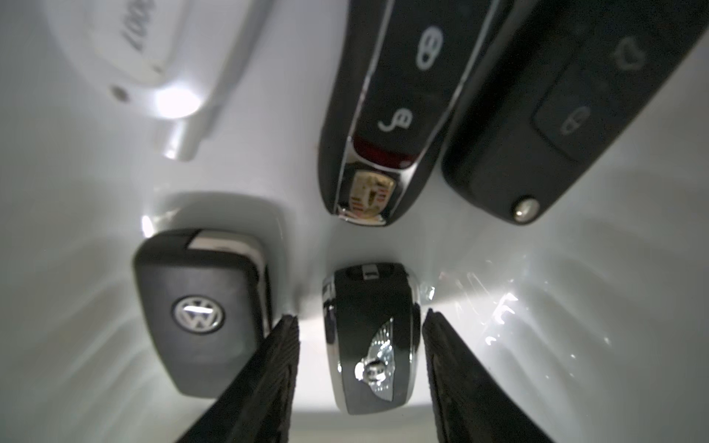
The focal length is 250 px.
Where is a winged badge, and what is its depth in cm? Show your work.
Position in the image: (382, 360)
Opposite edges: (361, 359), (394, 359)
Span in pixels = 394 - 361 = 33 px
Physical span ~ 1.2 cm
Depth = focal length * physical span / span in pixels = 250 * 1.2 / 33 = 9.1 cm
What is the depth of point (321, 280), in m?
0.097
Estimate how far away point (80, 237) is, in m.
0.070
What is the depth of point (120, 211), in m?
0.073
